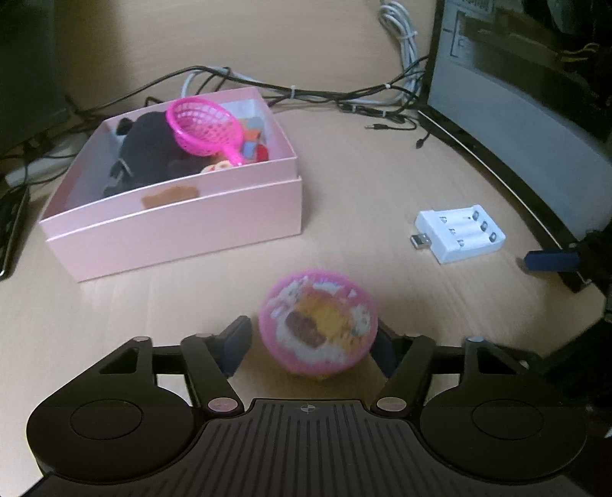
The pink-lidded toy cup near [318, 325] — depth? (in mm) Looks like 119 mm.
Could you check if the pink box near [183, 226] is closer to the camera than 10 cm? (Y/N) N
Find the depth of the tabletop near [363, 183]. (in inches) The tabletop near [363, 183] sits about 11.0 in away.
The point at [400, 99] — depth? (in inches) 16.9 in, roughly.
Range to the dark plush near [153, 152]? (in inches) The depth is 8.9 in.
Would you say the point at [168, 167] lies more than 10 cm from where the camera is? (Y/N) Y
